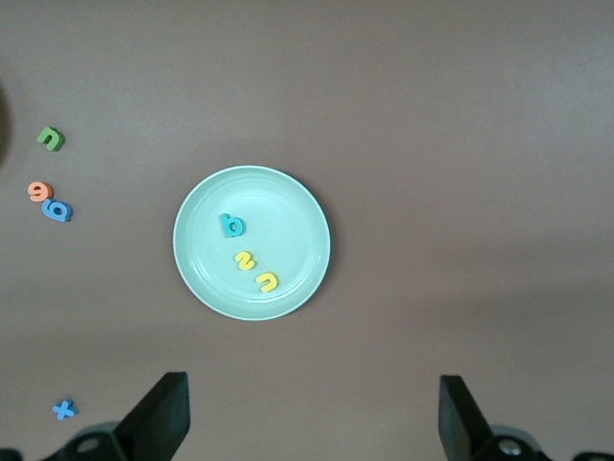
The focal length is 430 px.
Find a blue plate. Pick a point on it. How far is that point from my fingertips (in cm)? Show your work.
Where the fingertips would meet: pixel (318, 384), depth ≈ 16.4 cm
Blue plate: pixel (275, 222), depth ≈ 55.1 cm
Ahead = object depth − fingertip depth = 55.1 − 16.4 = 38.7 cm
Right of the fingertips ≈ -8.0 cm
Down from the fingertips ≈ -6.8 cm
Distance = √(ahead² + right² + down²) = √(38.7² + (-8.0)² + (-6.8)²) = 40.1 cm
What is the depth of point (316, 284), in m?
0.547
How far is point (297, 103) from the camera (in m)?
0.536
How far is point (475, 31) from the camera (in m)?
0.523
